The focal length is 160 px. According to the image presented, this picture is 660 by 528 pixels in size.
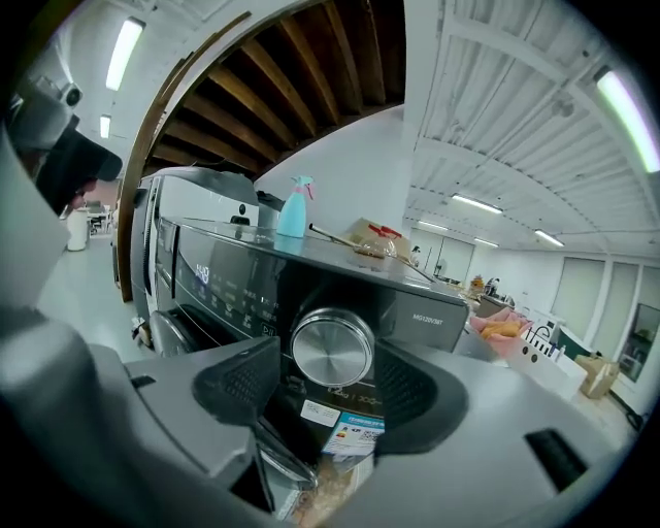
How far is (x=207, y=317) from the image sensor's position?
0.156 m

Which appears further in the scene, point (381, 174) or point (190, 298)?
point (381, 174)

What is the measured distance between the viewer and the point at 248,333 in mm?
141

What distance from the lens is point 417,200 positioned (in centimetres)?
417.5

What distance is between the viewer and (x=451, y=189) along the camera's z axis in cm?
290.9

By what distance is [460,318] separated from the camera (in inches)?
3.83

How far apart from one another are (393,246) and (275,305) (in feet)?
2.851

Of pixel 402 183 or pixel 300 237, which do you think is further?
pixel 402 183

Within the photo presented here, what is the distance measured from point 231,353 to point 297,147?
80.64 inches

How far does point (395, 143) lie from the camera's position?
4.617ft

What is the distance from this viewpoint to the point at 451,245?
17.042 ft

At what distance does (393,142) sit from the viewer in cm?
140.6

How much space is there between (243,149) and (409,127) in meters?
1.942

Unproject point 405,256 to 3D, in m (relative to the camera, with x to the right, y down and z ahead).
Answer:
(0.688, -0.042, 1.331)

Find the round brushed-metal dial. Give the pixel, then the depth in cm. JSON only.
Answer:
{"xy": [333, 348], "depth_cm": 9.5}

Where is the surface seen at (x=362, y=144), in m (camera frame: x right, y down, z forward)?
(0.349, -1.269, 1.443)

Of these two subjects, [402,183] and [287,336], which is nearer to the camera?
[287,336]

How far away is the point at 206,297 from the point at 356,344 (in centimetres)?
17.7
